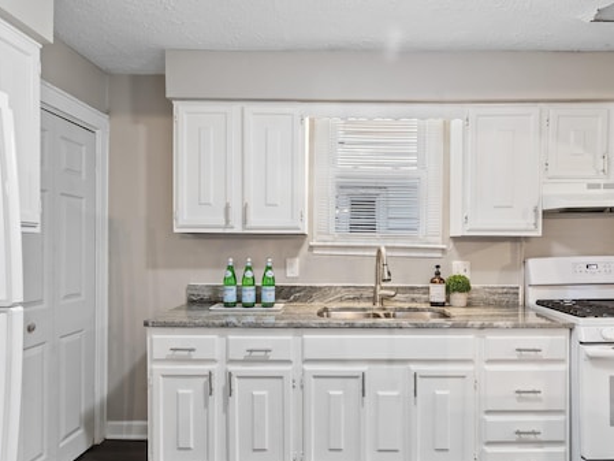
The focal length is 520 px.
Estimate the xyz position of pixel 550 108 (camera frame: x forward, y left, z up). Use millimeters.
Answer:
(2960, -1403, 700)

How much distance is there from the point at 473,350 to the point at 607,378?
2.10 ft

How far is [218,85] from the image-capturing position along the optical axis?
304cm

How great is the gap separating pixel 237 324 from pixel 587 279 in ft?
6.96

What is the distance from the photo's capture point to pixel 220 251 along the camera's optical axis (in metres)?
3.39

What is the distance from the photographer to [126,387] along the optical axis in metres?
3.44

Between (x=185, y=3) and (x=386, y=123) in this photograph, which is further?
(x=386, y=123)

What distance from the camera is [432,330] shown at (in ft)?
8.45

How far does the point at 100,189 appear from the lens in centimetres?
341

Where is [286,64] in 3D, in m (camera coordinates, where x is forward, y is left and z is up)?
(3.04, 0.11, 0.94)

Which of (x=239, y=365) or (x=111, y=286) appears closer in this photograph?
(x=239, y=365)

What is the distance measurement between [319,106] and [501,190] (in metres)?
1.16

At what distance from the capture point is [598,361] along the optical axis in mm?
2432

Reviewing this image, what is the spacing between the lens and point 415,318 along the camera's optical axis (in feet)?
9.54

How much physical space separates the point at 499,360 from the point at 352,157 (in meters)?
1.50

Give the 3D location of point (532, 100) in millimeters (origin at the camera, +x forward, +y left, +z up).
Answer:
(2959, -1296, 745)

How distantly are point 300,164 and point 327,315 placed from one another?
2.87 ft

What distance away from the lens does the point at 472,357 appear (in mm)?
2573

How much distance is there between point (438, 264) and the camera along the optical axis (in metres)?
3.26

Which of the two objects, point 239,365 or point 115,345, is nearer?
point 239,365

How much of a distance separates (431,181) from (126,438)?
2555 mm
